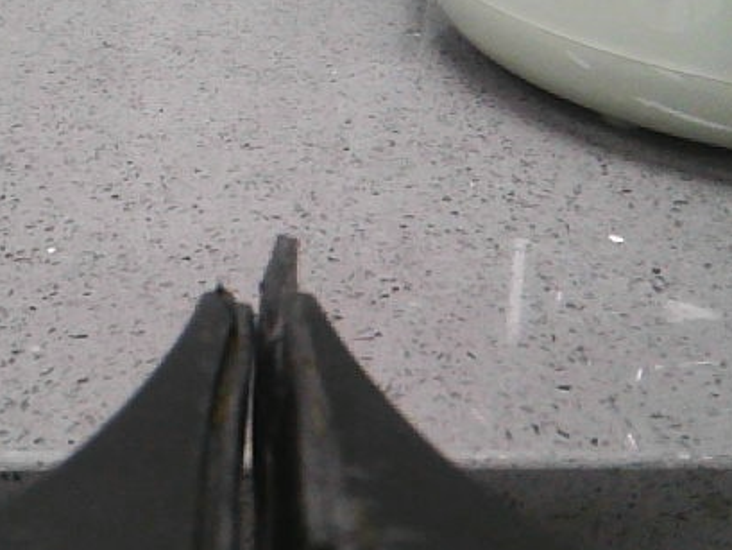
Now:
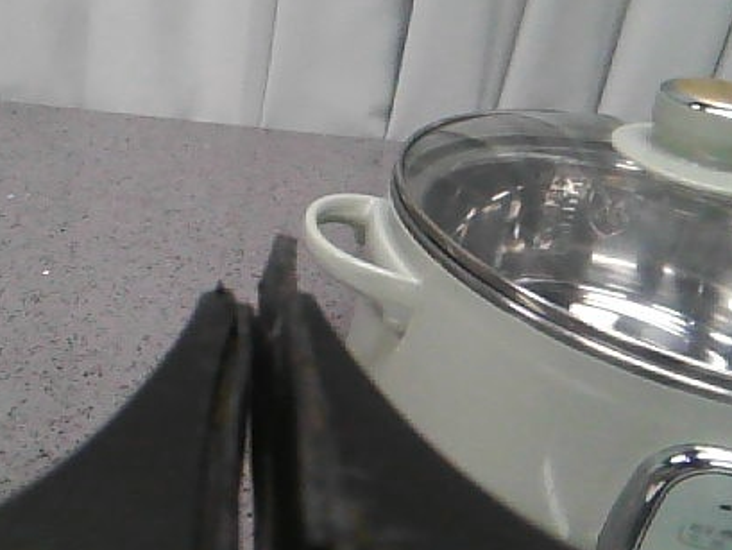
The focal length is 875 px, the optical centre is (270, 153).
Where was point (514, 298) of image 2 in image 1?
out of view
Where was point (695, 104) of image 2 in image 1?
out of view
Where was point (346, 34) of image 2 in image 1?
out of view
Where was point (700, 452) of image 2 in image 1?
out of view
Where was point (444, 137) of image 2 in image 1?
out of view
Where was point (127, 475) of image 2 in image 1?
on the gripper
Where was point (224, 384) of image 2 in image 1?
on the gripper
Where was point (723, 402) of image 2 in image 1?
out of view
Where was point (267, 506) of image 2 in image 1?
on the gripper
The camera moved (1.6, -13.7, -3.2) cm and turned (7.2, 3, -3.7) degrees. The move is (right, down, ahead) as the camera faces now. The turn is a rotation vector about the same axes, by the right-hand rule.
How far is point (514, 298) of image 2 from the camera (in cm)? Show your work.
Same point in image 1: out of view, so can't triangulate
Depth by eye ≈ 29.6 cm
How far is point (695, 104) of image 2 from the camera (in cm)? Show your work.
Same point in image 1: out of view, so can't triangulate
Depth by eye ≈ 33.1 cm
